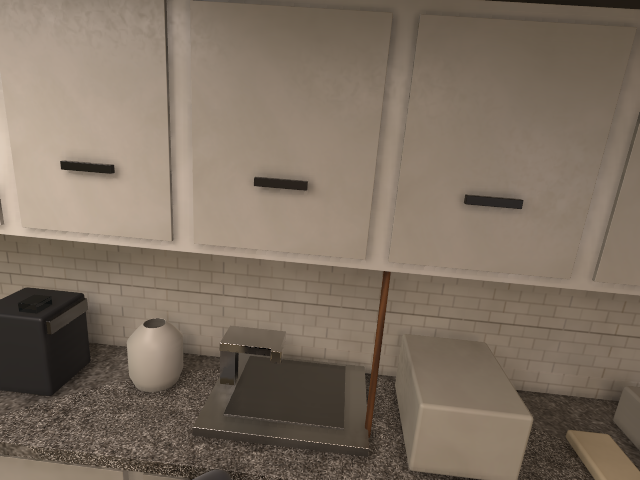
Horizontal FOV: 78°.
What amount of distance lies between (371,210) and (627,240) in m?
0.844

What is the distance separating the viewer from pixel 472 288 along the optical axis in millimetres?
1891

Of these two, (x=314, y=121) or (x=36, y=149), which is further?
(x=36, y=149)

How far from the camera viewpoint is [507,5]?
1158 millimetres

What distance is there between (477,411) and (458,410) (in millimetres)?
66

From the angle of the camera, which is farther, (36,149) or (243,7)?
(36,149)

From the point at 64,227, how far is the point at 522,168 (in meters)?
1.605

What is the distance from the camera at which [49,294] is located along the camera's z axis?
1.827 metres

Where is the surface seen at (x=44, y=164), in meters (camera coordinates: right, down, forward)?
(-0.967, -0.265, 1.384)

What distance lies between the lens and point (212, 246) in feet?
4.703

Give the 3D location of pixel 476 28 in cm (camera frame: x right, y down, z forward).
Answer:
(46.3, -62.6, 116.7)

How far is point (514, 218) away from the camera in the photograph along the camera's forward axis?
4.289ft

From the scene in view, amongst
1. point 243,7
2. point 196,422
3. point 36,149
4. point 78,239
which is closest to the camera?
point 243,7

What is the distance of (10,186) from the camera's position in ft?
4.698

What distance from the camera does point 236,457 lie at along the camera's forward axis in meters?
1.485

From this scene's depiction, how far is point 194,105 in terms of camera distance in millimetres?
1290

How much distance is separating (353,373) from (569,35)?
1618 mm

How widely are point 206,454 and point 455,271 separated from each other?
3.767ft

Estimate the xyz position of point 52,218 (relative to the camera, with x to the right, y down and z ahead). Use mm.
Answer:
(-975, -78, 1437)

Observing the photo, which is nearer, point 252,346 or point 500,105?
point 500,105

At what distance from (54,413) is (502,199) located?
6.303ft

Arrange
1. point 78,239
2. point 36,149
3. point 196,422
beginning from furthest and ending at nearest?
point 196,422 → point 78,239 → point 36,149

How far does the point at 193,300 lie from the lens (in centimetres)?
202.4
